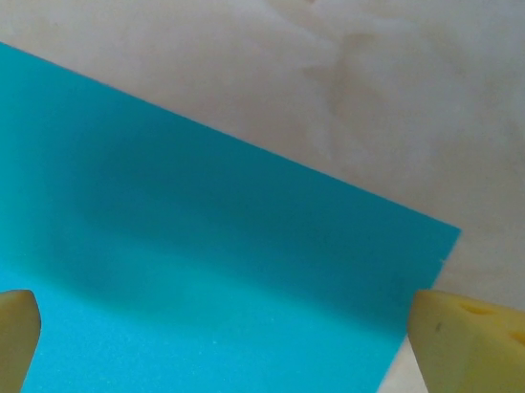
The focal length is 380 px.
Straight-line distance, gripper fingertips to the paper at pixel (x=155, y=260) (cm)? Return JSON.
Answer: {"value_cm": 2.7}
